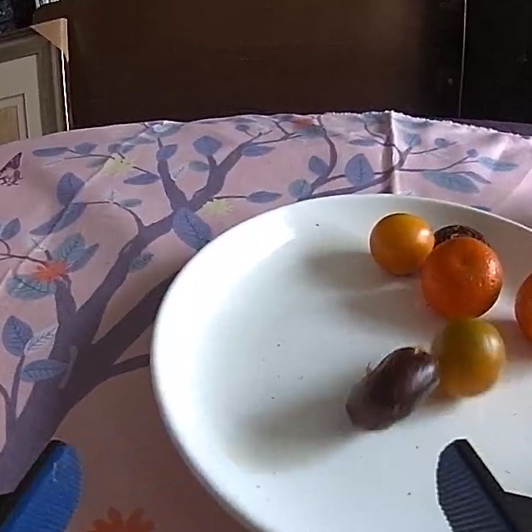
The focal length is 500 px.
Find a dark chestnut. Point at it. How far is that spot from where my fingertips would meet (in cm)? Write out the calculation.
Where the fingertips would meet: at (256, 445), depth ≈ 13.1 cm
Dark chestnut: at (393, 387), depth ≈ 20.0 cm
Forward = object depth − fingertip depth = 20.0 − 13.1 = 6.9 cm
Right of the fingertips ≈ 5.6 cm
Down from the fingertips ≈ -0.5 cm
Total distance = √(forward² + right² + down²) = √(6.9² + 5.6² + (-0.5)²) = 8.9 cm
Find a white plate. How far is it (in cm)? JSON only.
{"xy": [266, 328], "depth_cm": 26.1}
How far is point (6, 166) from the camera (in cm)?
45.7
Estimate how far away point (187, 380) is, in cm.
20.9
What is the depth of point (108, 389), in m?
0.239
